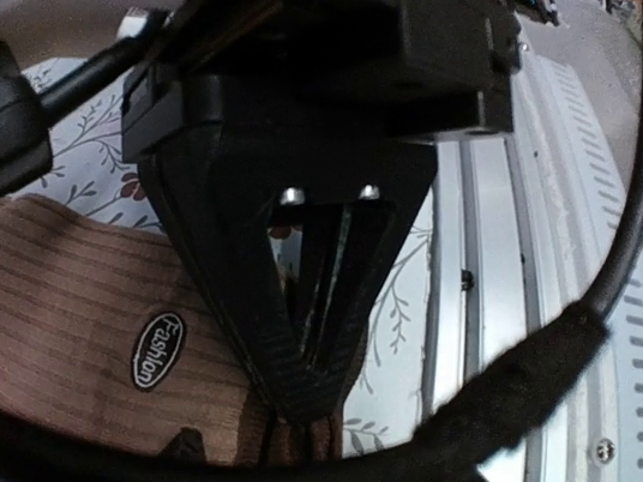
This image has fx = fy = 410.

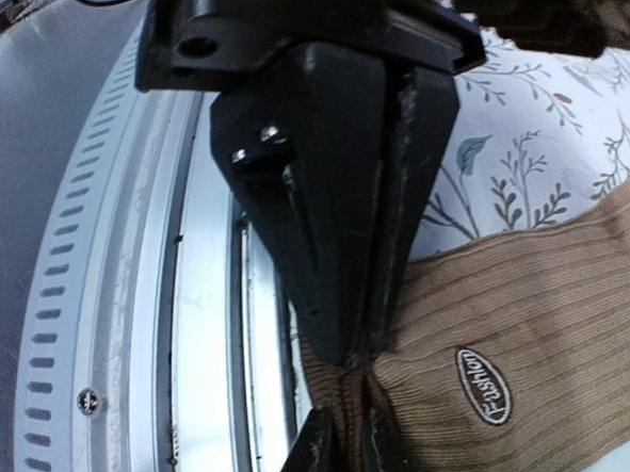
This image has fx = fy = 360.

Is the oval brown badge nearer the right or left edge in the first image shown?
Left

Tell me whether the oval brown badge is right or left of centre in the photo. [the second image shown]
Right

